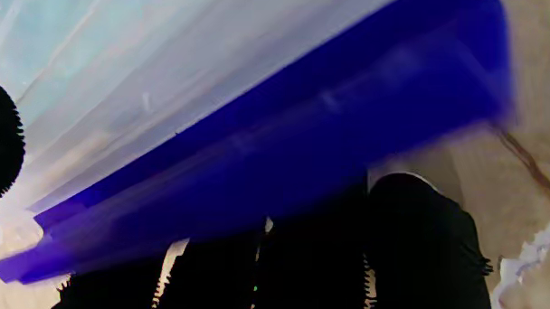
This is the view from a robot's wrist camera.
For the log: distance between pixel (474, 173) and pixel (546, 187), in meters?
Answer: 0.013 m
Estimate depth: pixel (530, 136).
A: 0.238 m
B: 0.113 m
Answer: B
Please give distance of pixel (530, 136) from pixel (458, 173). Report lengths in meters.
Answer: 0.016 m
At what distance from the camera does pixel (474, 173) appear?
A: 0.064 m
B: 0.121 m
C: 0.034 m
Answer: B
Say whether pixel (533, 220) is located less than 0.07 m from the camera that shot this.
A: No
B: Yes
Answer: A
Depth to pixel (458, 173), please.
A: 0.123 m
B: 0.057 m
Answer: A
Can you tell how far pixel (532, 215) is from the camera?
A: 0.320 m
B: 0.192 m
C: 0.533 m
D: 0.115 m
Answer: D
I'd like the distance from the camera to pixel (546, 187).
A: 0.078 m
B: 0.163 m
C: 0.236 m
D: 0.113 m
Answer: D
